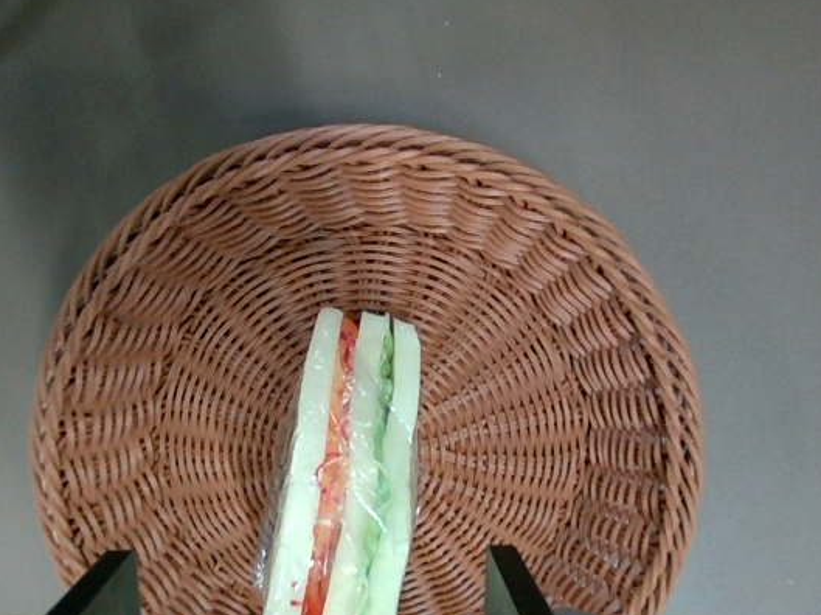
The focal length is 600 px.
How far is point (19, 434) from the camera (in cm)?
31.3
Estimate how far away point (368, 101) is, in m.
0.292
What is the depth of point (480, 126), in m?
0.293
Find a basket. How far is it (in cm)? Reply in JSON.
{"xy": [548, 381], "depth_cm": 29.7}
